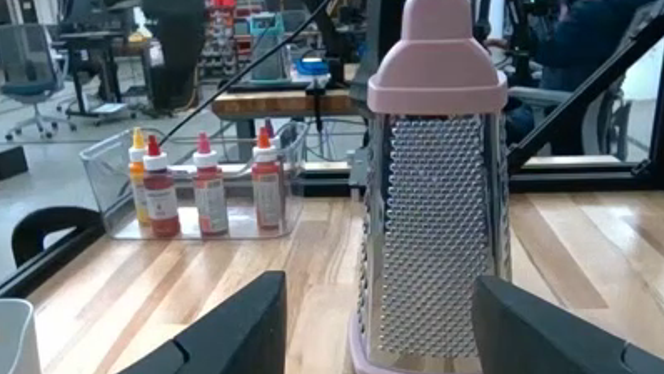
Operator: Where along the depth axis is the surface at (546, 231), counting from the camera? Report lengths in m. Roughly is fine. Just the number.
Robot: 0.62
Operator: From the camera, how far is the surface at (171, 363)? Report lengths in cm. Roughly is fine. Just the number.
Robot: 7
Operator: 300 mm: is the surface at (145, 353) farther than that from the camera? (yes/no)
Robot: yes
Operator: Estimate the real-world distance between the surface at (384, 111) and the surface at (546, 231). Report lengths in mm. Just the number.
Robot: 381
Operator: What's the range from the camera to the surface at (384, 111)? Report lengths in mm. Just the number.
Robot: 320
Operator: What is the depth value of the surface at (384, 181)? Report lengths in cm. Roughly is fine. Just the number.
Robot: 33
